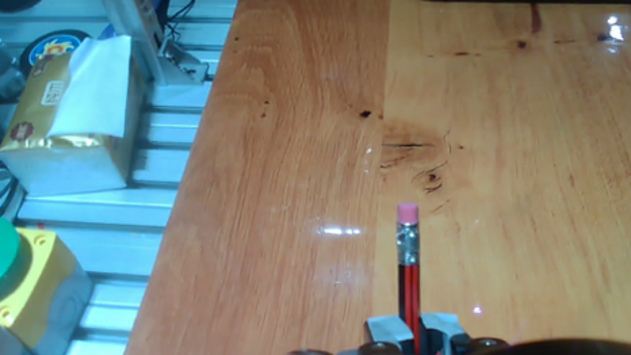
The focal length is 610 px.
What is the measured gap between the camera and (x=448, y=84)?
1.812ft

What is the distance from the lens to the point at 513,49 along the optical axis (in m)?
0.574

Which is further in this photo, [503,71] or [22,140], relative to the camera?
[503,71]

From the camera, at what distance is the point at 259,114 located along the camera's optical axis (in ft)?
1.805

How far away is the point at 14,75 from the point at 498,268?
48.2 cm

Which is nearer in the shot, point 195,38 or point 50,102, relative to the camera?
point 50,102

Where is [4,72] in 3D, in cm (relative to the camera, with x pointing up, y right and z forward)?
(10.1, -30.1, 59.6)

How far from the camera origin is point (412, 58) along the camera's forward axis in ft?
1.905

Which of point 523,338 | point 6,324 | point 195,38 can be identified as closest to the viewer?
point 6,324

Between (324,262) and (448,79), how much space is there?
220 mm

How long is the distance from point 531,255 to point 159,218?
28.3 cm

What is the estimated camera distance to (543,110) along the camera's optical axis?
52.2 centimetres

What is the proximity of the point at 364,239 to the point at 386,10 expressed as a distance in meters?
0.283

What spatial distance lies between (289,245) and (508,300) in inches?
6.24

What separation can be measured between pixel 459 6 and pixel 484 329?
0.355 meters

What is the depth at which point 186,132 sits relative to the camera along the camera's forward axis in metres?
0.549

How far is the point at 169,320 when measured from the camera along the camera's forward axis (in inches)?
16.68

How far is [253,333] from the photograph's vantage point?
411mm

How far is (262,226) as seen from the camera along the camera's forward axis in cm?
46.9

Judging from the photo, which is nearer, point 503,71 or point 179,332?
point 179,332

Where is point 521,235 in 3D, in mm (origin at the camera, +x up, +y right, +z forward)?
(-42, 149, 443)

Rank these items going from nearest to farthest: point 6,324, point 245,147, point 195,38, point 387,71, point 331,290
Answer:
point 6,324 → point 331,290 → point 245,147 → point 387,71 → point 195,38

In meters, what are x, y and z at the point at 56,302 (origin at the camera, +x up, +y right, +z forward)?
(-0.083, -0.172, 0.404)
